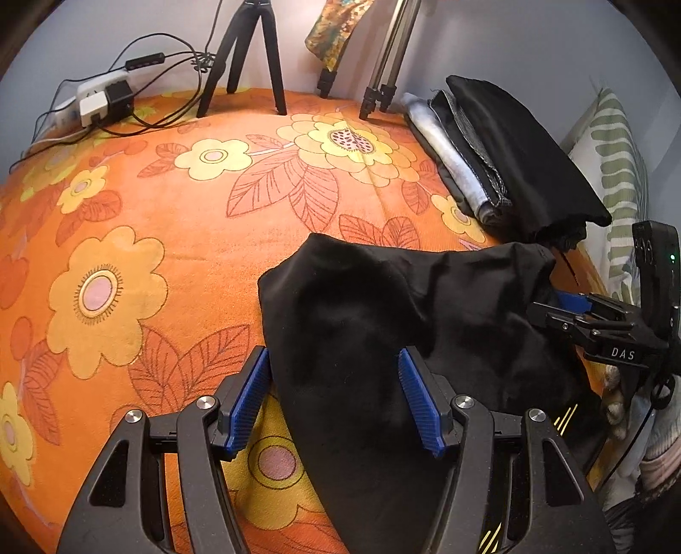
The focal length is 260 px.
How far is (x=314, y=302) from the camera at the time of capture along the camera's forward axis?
0.385ft

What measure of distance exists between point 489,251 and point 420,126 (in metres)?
0.247

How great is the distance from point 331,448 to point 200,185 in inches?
7.93

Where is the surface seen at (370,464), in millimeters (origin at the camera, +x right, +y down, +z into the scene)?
(16, 84, 100)

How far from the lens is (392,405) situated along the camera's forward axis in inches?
4.46

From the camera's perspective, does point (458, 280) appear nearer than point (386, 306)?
No

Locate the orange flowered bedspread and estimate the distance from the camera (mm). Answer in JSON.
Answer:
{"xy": [170, 213], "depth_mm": 158}

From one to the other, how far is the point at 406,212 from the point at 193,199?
0.584ft

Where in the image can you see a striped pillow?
(617,171)

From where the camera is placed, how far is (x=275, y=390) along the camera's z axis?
0.385 feet

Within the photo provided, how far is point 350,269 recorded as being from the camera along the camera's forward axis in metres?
0.121

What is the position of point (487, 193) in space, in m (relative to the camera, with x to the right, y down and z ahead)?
(0.156, -0.092, 0.225)

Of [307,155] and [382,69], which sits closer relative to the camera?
[307,155]

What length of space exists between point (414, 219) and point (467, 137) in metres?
0.142

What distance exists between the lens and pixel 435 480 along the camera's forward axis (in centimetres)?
10.0

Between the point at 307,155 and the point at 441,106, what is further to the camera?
the point at 441,106

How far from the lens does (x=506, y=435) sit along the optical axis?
0.198ft

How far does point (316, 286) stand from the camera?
117 mm

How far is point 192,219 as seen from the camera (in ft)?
0.524
